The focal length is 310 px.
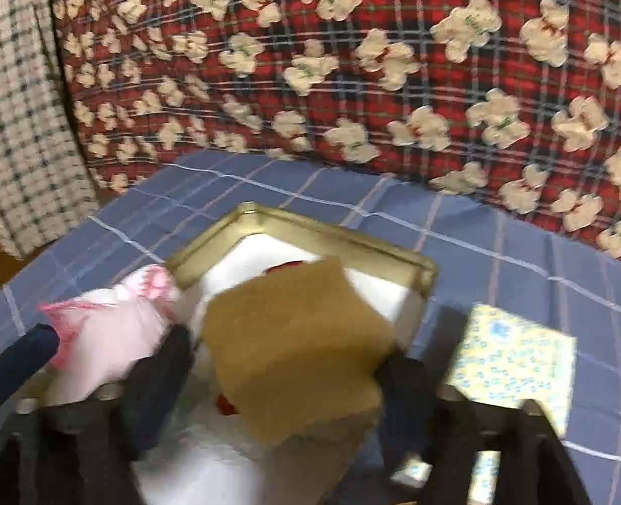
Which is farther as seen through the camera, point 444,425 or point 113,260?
point 113,260

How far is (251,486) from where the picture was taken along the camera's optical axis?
146 millimetres

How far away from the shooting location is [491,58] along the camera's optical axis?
0.789ft

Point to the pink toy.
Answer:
[113,335]

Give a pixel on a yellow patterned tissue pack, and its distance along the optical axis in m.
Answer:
[517,365], 0.150 m

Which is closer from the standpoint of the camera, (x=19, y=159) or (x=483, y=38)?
(x=483, y=38)

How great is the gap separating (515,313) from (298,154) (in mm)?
374

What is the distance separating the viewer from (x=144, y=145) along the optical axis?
2.127 ft

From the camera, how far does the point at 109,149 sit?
68.7 cm

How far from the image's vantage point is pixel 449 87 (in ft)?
0.95

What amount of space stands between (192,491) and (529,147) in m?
0.45

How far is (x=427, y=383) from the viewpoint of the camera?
8.2 centimetres

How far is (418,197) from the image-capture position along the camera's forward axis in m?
0.38

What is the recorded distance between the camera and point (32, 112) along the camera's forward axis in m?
0.53

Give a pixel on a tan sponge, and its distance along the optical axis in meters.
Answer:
[295, 355], 0.100 meters

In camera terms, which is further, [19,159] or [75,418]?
[19,159]

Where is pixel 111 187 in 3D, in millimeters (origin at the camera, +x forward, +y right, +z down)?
(754, -574, -188)

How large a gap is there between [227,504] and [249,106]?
0.49 m

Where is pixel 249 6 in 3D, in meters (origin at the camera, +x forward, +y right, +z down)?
(0.309, -0.070, -0.325)

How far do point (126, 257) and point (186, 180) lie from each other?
0.19 metres
